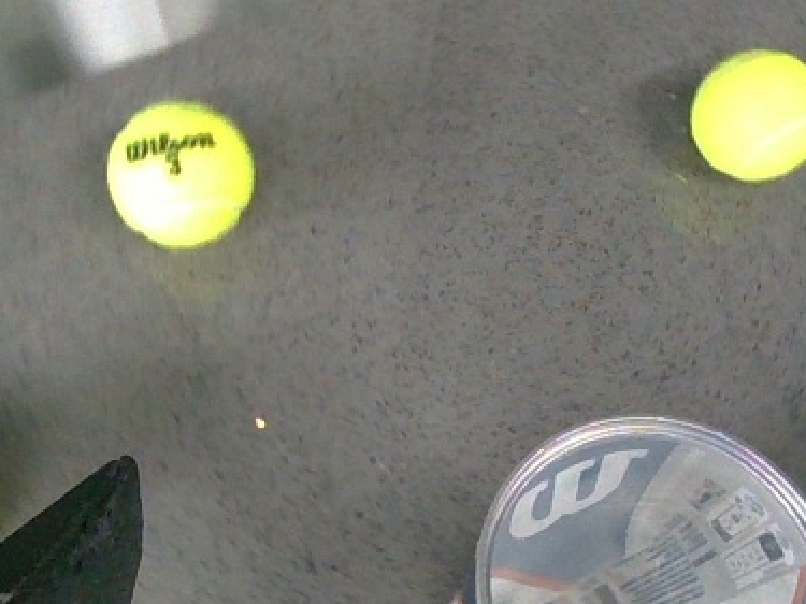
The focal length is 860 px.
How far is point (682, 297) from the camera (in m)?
0.445
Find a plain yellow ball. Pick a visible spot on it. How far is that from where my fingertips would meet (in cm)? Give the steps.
Where the fingertips would meet: at (482, 496), depth ~ 10.2 cm
Plain yellow ball: at (759, 110), depth ~ 42.8 cm
Forward = object depth - fingertip depth = 42.8 - 10.2 = 32.6 cm
Right of the fingertips ~ 16.7 cm
Down from the fingertips ~ -12.4 cm
Total distance = sqrt(forward**2 + right**2 + down**2) = sqrt(32.6**2 + 16.7**2 + (-12.4)**2) = 38.7 cm
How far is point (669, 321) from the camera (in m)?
0.439
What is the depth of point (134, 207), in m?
0.398
